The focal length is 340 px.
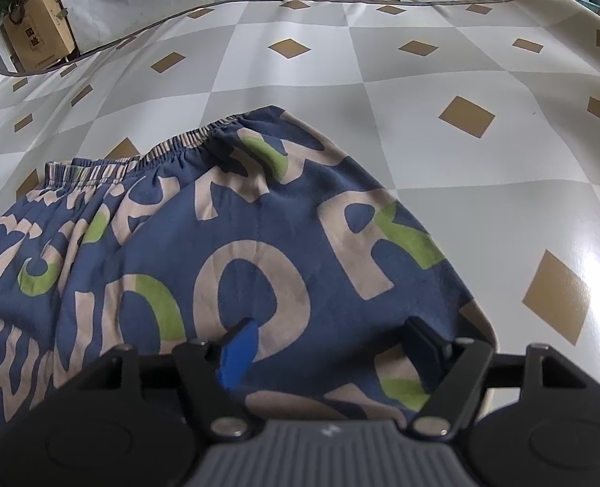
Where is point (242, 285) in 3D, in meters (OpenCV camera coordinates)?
(-0.030, 0.022, 0.180)

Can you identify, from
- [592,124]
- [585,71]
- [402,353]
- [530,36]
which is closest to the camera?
[402,353]

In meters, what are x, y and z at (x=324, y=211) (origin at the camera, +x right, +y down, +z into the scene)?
(0.015, -0.020, 0.207)

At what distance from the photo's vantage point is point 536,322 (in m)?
0.151

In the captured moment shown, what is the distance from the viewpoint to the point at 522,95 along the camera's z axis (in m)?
0.279

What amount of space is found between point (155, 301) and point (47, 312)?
93 mm

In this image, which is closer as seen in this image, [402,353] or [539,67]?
[402,353]

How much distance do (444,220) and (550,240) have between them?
0.244ft

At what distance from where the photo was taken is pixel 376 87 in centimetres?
33.1

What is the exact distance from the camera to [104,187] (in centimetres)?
26.4

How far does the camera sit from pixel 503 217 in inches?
7.64

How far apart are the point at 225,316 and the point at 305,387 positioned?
0.056 meters

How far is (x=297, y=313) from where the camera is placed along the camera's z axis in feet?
0.557

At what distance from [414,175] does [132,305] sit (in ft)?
0.674

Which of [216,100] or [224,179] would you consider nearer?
[224,179]

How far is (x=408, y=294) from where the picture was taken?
16.5 centimetres

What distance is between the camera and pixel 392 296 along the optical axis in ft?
0.545
